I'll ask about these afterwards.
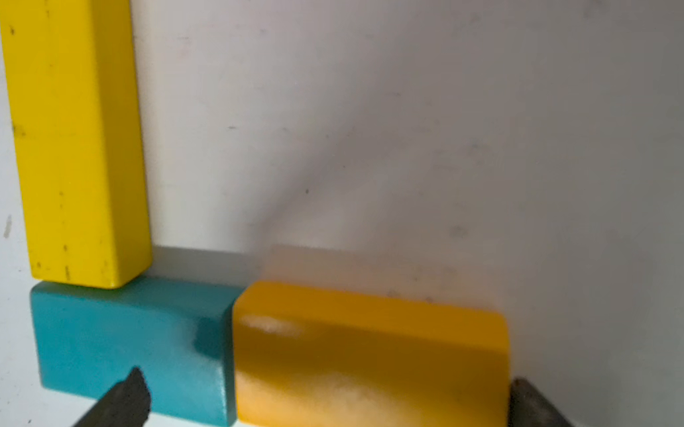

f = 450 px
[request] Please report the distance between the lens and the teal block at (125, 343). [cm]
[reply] 11.6 centimetres.
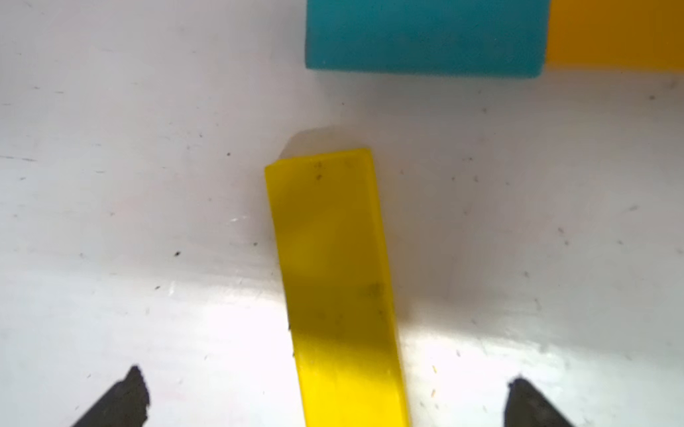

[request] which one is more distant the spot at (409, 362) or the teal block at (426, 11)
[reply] The spot at (409, 362) is further away.
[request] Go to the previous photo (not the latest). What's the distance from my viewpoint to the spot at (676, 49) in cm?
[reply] Roughly 8.4 centimetres.
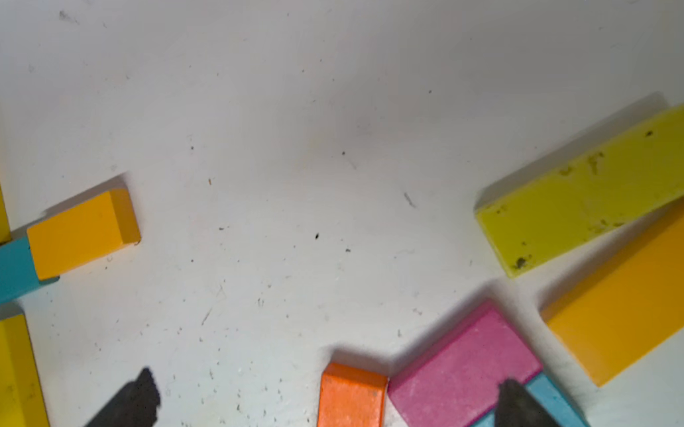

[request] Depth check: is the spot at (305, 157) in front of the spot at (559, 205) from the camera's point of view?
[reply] no
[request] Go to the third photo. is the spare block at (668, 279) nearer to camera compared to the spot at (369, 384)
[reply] yes
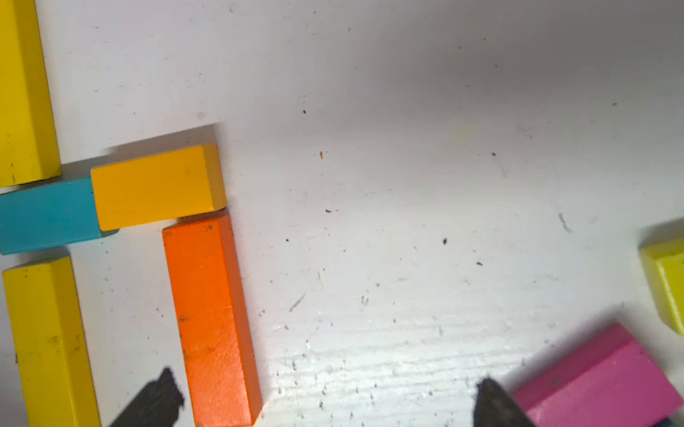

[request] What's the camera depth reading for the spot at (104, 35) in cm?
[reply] 20.5 centimetres from the camera.
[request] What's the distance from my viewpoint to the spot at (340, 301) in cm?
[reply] Approximately 21.1 centimetres.
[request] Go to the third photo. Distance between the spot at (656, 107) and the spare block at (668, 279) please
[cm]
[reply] It comes to 6.6 centimetres.
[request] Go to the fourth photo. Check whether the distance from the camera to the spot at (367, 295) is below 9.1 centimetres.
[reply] no
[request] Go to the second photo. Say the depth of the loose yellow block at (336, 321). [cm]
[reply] Close to 13.0 centimetres.
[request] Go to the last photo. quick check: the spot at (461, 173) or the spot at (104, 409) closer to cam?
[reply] Looks like the spot at (461, 173).
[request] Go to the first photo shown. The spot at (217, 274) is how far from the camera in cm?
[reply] Depth: 12.0 centimetres.
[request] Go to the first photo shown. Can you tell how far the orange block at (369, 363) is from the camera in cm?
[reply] Close to 10.1 centimetres.
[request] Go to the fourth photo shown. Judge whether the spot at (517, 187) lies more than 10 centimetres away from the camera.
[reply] yes
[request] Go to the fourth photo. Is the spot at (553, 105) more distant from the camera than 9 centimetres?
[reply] yes
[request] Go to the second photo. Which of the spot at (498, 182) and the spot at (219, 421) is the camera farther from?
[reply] I'd go with the spot at (219, 421).
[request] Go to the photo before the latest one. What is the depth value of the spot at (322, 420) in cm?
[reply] Depth: 21.7 centimetres.
